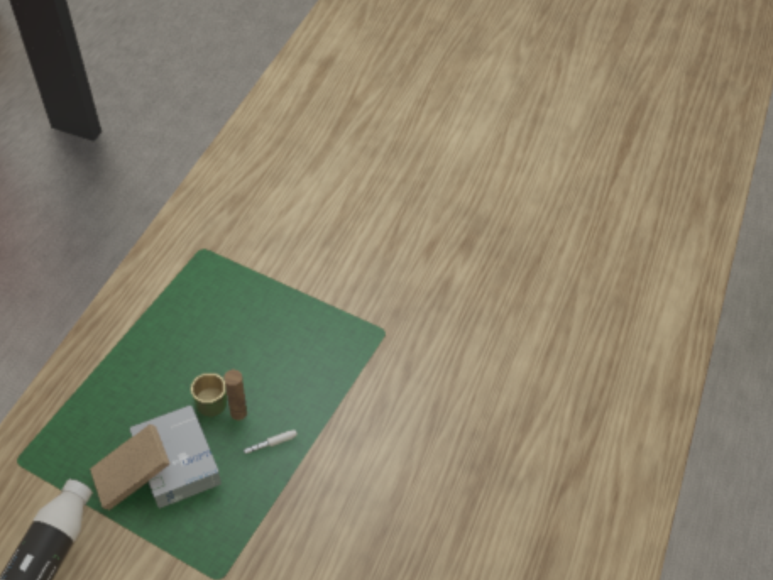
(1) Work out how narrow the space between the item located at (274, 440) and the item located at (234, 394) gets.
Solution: roughly 1.6 inches
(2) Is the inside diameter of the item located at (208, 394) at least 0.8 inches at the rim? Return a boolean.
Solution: true
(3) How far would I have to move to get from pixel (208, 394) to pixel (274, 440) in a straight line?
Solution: roughly 4.1 inches
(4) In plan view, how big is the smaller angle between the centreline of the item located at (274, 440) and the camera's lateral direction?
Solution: roughly 26°
